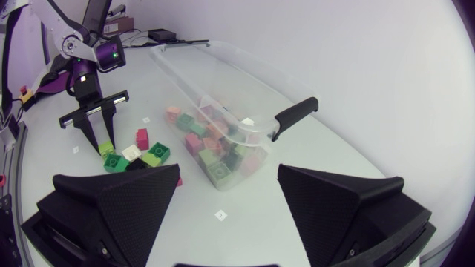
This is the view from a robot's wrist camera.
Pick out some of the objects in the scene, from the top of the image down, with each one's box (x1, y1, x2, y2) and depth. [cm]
1. brown cardboard box: [103, 16, 134, 35]; 152.8 cm
2. clear plastic bin: [151, 42, 318, 190]; 41.0 cm
3. pink toy block: [197, 105, 213, 122]; 16.8 cm
4. pink toy block: [166, 107, 181, 123]; 31.3 cm
5. green toy block: [176, 113, 194, 131]; 28.7 cm
6. green toy block: [190, 124, 206, 139]; 24.6 cm
7. pink toy block: [136, 128, 149, 151]; 30.1 cm
8. pink toy block: [185, 134, 203, 156]; 29.3 cm
9. pink toy block: [203, 137, 223, 156]; 23.7 cm
10. green toy block: [99, 141, 115, 160]; 25.5 cm
11. green toy block: [148, 142, 171, 164]; 30.2 cm
12. green toy block: [233, 145, 249, 157]; 19.0 cm
13. green toy block: [198, 149, 218, 169]; 26.3 cm
14. green toy block: [224, 151, 243, 171]; 20.8 cm
15. green toy block: [141, 153, 162, 167]; 26.7 cm
16. green toy block: [104, 154, 129, 173]; 25.6 cm
17. green toy block: [208, 162, 231, 182]; 24.0 cm

